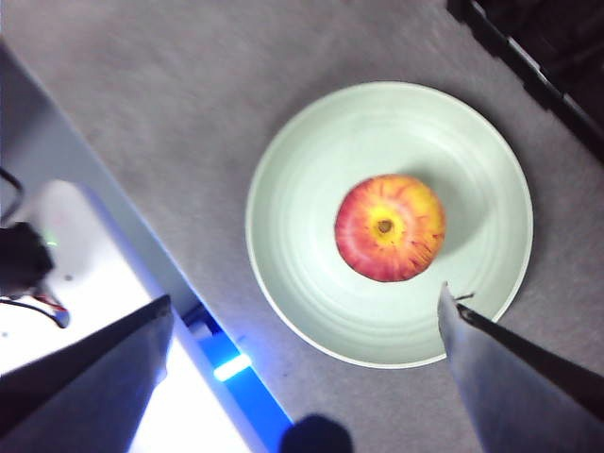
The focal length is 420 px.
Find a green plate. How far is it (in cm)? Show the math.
Location: (370, 129)
Edge pixels: (272, 305), (504, 141)
Apparent span = √((504 − 272)² + (305 − 141)²) = 284 px
Physical span ≈ 20.0 cm
Distance from the camera = focal length × physical span ÷ apparent span = 420 × 20.0 ÷ 284 = 29.6 cm
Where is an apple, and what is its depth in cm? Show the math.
Location: (391, 224)
Edge pixels: (335, 228), (444, 228)
Apparent span = 444 − 335 = 109 px
Physical span ≈ 6.8 cm
Distance from the camera = focal length × physical span ÷ apparent span = 420 × 6.8 ÷ 109 = 26.2 cm
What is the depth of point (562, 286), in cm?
29.9
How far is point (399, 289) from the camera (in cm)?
32.1
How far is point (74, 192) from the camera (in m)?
0.396
